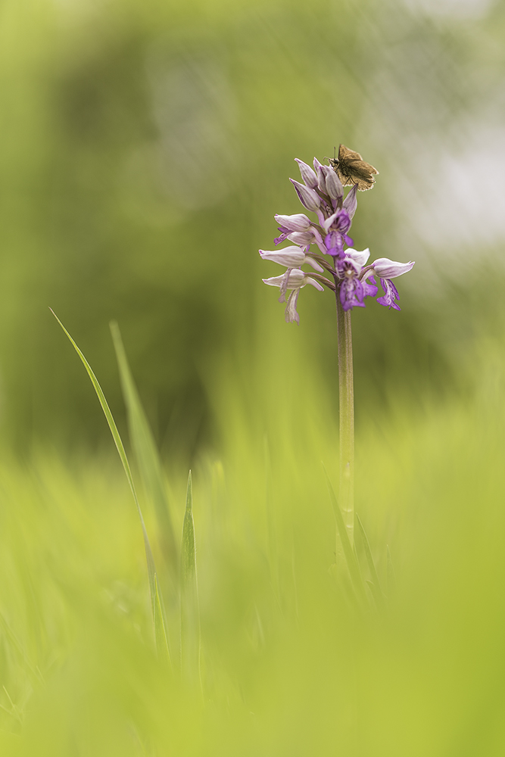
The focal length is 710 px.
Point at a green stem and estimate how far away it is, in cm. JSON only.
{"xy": [347, 421], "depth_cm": 21.8}
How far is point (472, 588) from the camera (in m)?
0.114
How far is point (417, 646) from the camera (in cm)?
11.9
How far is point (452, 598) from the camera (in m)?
0.118
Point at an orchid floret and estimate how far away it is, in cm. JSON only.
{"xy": [291, 257], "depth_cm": 23.4}
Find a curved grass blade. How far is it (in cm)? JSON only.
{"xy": [131, 484], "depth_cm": 19.4}
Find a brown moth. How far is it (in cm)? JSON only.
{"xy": [353, 169], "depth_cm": 23.6}
